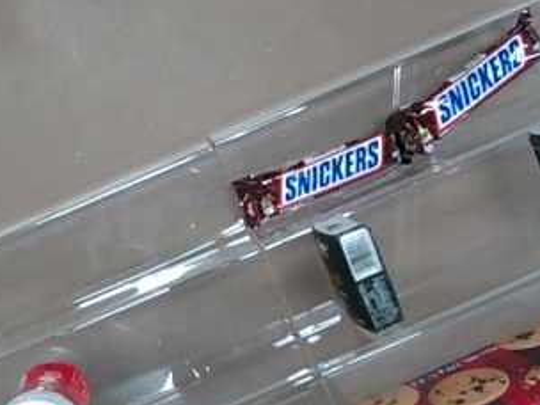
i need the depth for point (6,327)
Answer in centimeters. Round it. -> 55
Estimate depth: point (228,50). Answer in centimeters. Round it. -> 57
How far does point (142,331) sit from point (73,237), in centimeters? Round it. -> 10
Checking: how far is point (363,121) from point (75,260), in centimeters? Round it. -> 26
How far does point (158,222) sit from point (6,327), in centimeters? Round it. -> 15
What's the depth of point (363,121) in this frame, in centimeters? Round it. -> 59
